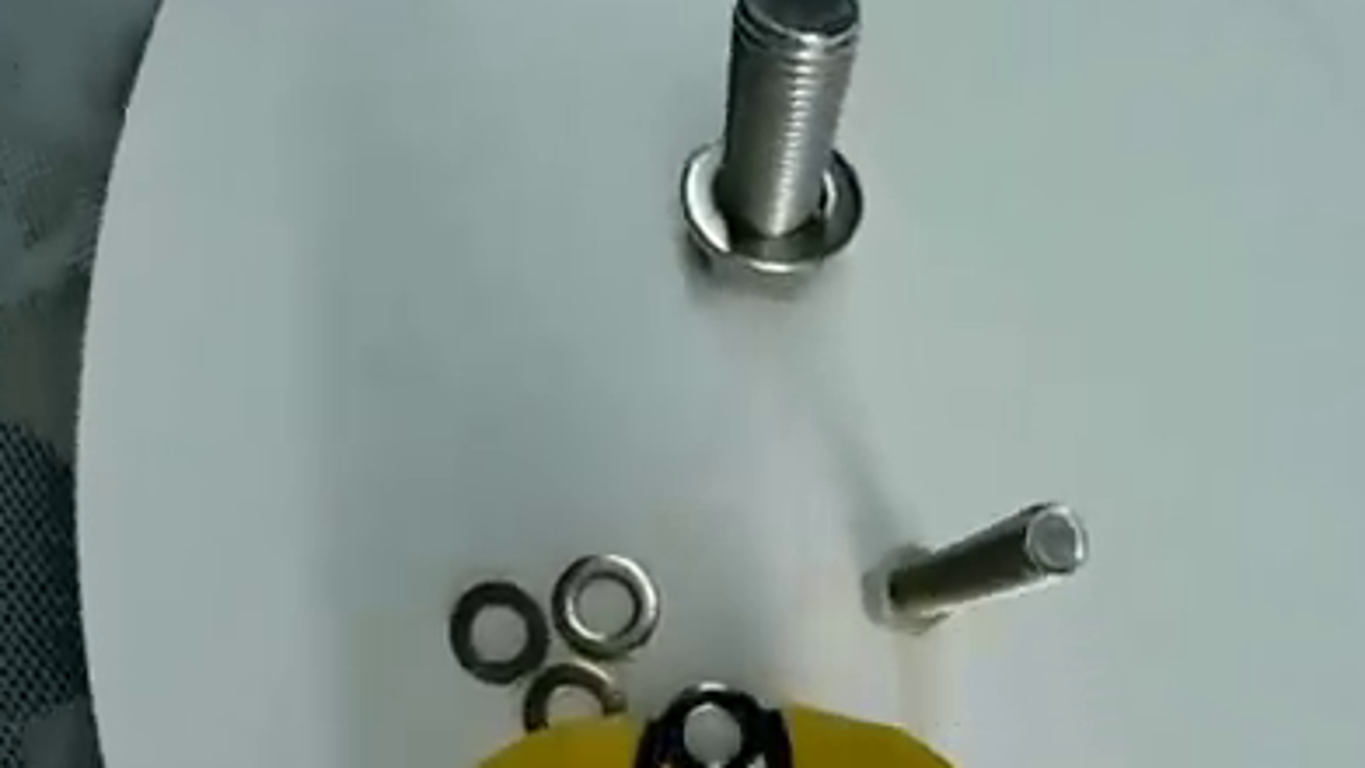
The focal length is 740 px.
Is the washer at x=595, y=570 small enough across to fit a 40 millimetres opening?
yep
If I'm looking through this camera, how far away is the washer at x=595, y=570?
That's 13 centimetres.
